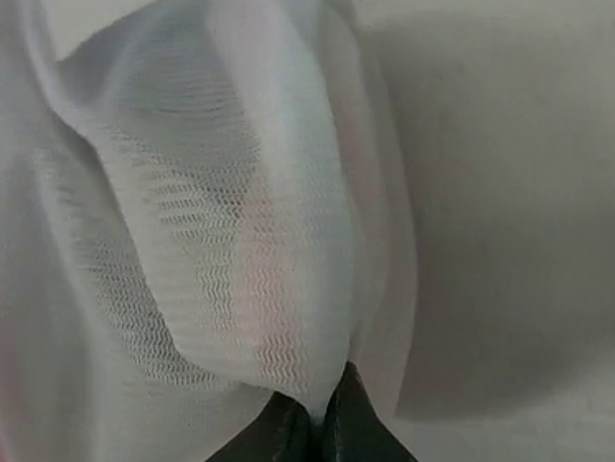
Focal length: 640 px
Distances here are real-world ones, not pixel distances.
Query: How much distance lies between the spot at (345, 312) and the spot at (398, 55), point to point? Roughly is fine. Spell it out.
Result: One hundred thirty-five millimetres
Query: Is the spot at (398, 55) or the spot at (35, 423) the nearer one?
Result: The spot at (35, 423)
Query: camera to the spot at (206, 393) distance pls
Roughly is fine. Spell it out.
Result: One hundred thirty-six millimetres
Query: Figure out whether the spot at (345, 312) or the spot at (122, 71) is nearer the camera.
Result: The spot at (345, 312)
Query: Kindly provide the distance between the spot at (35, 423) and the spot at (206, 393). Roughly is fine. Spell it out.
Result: Forty-three millimetres
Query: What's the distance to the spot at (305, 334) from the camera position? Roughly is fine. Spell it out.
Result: One hundred twenty-four millimetres
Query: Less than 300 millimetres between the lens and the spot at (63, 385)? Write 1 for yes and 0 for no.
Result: 1
